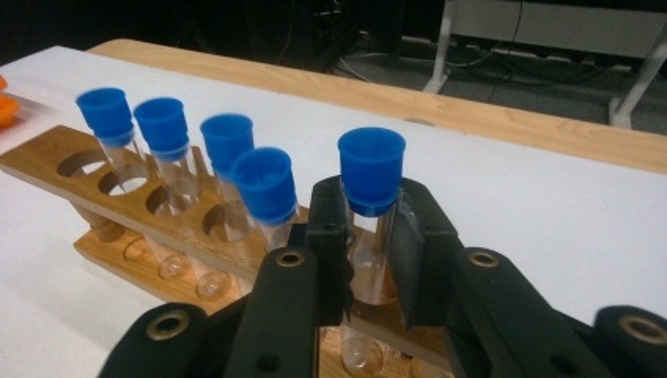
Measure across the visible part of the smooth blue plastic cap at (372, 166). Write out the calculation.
Actual size ~ 2.0 cm
Endpoints: (372, 126), (372, 216)
Size in the image = 216 - 126 = 90 px
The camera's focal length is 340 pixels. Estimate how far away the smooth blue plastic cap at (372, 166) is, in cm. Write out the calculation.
Depth = focal length * actual size / size in the image = 340 * 2.0 / 90 = 7.6 cm
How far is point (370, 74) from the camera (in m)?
1.802
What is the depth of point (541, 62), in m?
1.813
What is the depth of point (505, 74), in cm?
173.5
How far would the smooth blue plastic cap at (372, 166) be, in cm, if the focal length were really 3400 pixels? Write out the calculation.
Depth = focal length * actual size / size in the image = 3400 * 2.0 / 90 = 75.6 cm
